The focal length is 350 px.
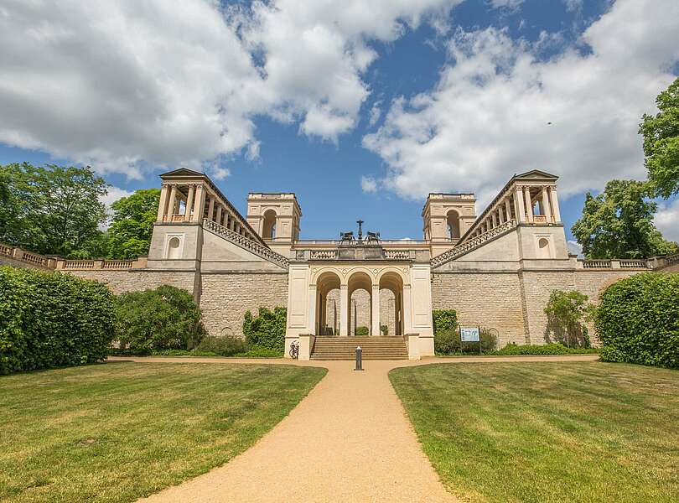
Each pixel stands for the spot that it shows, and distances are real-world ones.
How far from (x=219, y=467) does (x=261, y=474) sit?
0.64m

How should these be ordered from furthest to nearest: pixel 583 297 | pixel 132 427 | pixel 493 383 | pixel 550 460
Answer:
pixel 583 297, pixel 493 383, pixel 132 427, pixel 550 460

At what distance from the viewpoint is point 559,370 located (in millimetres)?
13094

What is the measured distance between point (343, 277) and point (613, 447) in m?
18.8

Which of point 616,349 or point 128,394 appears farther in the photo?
point 616,349

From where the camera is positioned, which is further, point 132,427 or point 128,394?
point 128,394

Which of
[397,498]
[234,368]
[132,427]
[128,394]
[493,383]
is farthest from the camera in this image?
[234,368]

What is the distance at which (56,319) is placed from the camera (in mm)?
13750

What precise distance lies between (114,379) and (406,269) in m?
17.0

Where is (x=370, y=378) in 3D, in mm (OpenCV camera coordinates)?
(1140, 4731, 13172)

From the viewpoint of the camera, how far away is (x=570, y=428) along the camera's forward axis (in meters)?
6.05

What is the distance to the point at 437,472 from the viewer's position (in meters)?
4.51

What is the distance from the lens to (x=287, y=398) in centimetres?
920

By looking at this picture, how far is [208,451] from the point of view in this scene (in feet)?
16.8

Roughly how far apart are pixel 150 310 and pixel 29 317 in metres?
9.93

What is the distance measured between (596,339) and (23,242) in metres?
45.4

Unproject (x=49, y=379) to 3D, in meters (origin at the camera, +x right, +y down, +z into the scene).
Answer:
(-8.91, 3.93, 10.88)

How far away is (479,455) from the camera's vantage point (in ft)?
16.1

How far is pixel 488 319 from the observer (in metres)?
26.6

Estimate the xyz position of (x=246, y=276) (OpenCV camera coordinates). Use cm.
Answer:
(-727, 192, 2750)

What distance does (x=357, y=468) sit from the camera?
4738 mm

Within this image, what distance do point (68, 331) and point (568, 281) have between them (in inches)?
1213

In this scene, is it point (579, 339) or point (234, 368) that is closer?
point (234, 368)
